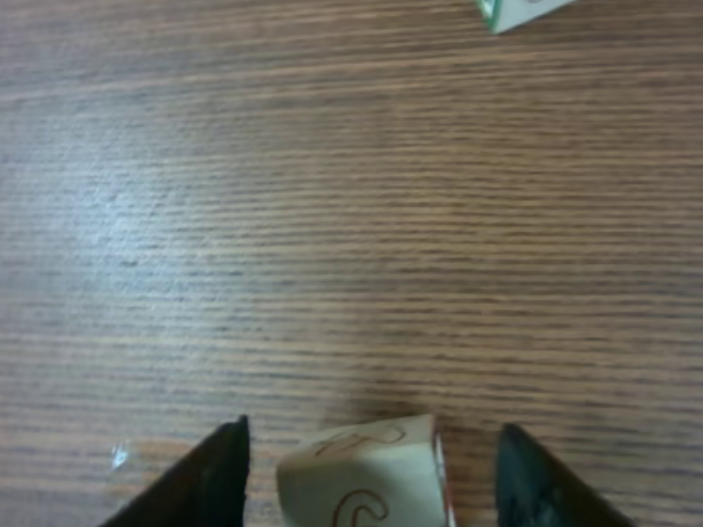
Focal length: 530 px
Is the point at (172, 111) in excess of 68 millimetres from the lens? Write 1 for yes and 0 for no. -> 1
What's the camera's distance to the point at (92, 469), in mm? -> about 140 millimetres
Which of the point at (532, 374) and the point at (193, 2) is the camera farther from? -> the point at (193, 2)
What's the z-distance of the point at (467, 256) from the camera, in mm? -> about 127 millimetres
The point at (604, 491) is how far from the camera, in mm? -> about 117 millimetres
